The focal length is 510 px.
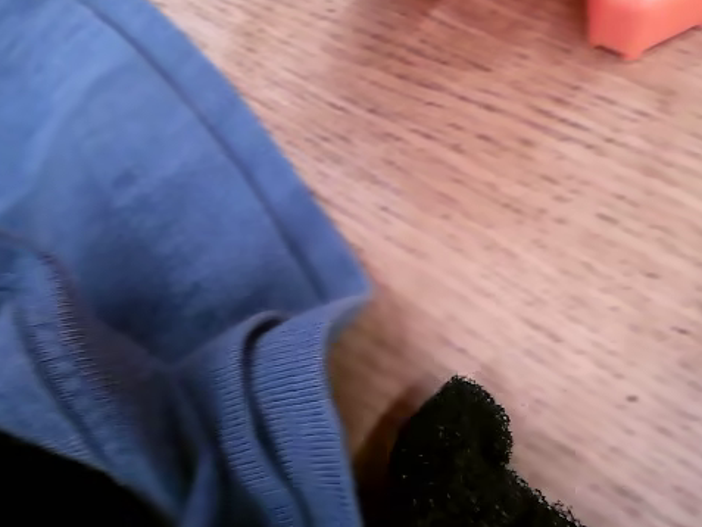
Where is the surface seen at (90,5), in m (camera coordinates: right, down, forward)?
(-0.062, -0.061, 0.122)

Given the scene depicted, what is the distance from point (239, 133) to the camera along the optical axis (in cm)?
10.2

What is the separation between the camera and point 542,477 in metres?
0.074

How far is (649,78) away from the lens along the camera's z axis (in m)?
0.082

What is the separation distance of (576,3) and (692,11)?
2.0 cm

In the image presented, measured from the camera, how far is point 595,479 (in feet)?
0.234

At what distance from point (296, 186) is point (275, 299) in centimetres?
2.1

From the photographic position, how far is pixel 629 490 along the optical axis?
0.070m

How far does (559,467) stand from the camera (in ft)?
0.241

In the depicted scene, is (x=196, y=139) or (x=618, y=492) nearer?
(x=618, y=492)

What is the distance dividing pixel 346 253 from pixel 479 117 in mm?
34

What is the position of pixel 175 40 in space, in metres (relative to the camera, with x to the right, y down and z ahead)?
(-0.039, -0.049, 0.113)

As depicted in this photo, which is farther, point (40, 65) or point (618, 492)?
point (40, 65)

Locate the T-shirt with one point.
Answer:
[109, 200]

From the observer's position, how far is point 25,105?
0.389ft

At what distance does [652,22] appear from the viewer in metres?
0.074

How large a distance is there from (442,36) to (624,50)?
0.108ft
